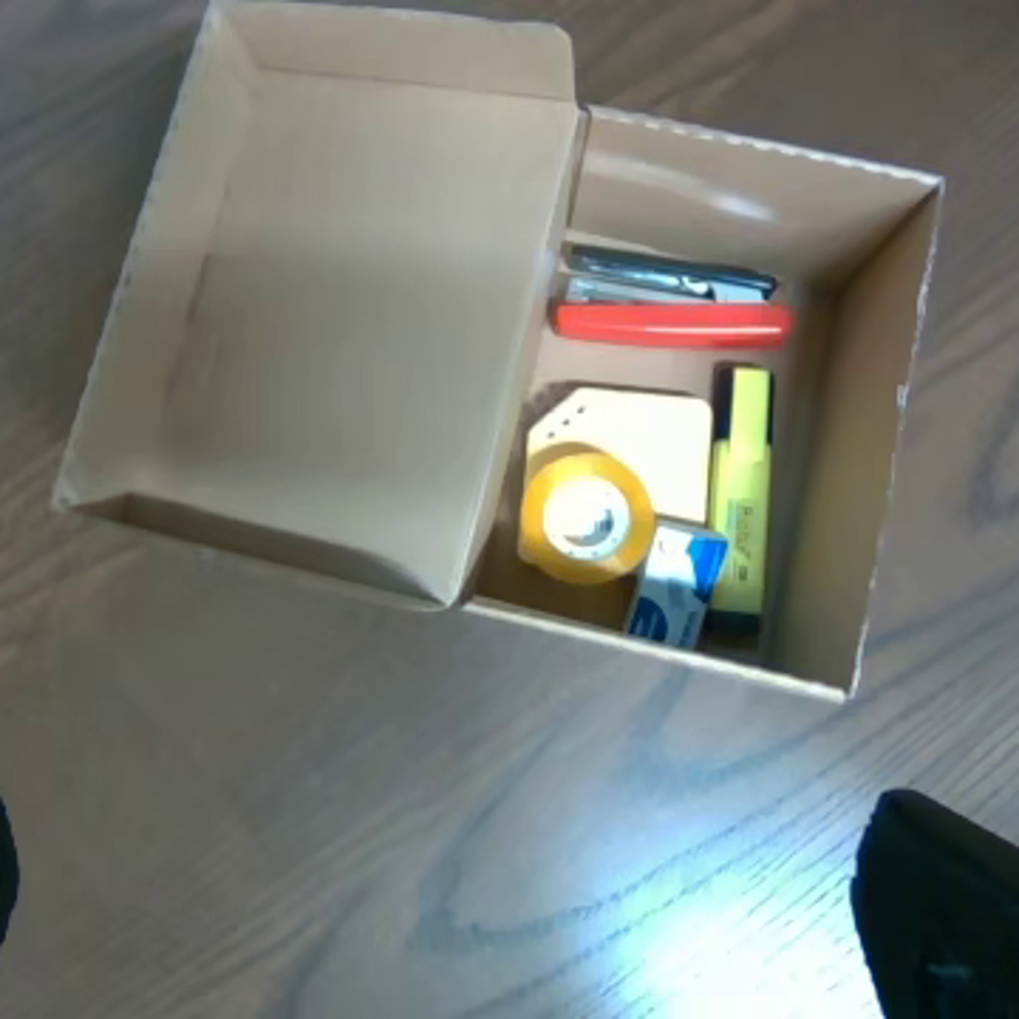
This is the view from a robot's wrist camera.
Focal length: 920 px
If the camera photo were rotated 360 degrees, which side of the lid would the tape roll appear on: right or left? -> Right
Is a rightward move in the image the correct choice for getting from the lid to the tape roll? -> Yes
